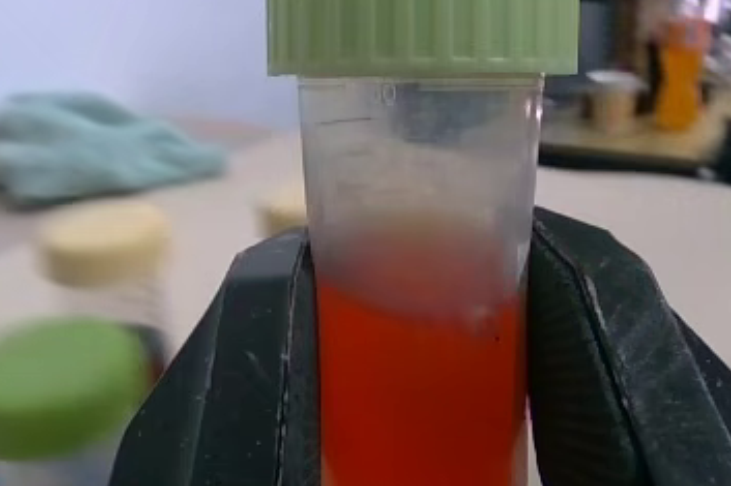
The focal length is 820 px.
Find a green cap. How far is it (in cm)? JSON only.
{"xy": [435, 7], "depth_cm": 7.0}
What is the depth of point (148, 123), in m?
0.645
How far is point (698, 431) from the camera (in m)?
0.060
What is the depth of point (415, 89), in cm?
7.3
